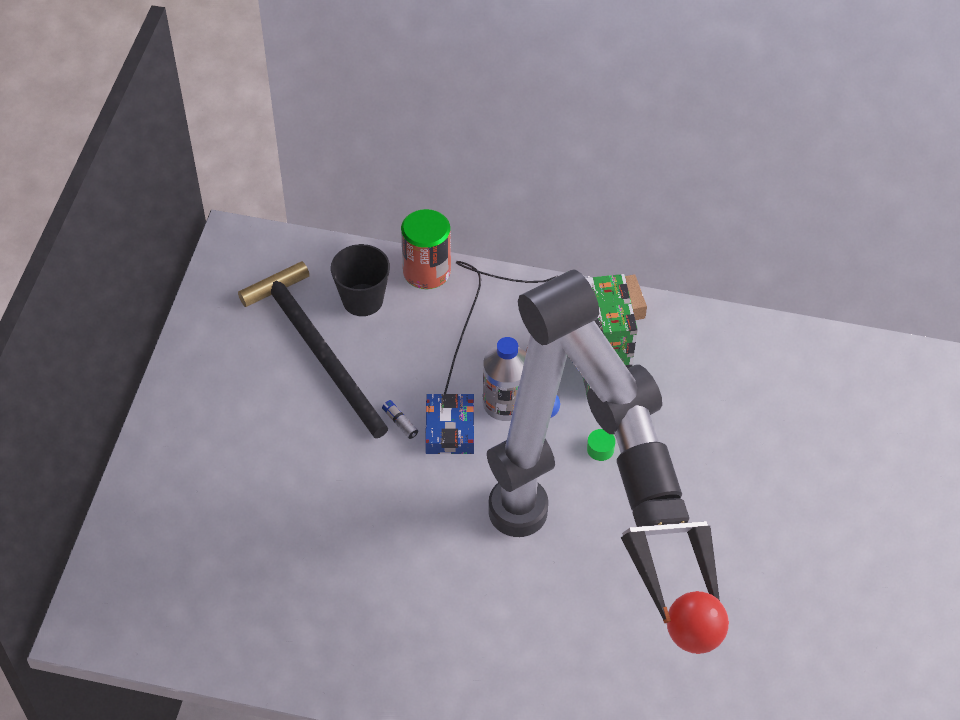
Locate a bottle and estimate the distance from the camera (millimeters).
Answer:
(502, 378), 2396 millimeters

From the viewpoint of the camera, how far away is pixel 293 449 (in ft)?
8.026

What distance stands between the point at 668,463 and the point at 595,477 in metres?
0.398

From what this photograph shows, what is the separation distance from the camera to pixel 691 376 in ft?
8.288

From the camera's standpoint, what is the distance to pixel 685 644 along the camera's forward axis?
195.2 cm

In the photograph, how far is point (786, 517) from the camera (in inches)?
94.03

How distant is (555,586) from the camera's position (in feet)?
7.620

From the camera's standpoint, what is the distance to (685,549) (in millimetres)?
2358

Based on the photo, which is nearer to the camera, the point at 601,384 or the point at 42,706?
the point at 601,384

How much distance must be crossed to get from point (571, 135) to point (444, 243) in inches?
17.78

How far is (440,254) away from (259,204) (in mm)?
1393

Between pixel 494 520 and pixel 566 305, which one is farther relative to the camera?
pixel 494 520

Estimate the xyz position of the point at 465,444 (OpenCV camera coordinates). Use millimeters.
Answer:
(-21, 120, 2422)

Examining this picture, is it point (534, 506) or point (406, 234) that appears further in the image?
point (406, 234)

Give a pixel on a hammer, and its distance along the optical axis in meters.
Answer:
(313,339), 2.529 meters

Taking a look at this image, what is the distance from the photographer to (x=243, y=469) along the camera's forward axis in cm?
242.6

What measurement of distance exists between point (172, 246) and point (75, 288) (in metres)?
0.385

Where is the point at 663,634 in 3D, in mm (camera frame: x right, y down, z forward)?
(246, 368, 2282)

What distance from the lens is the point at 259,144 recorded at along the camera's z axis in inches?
156.15
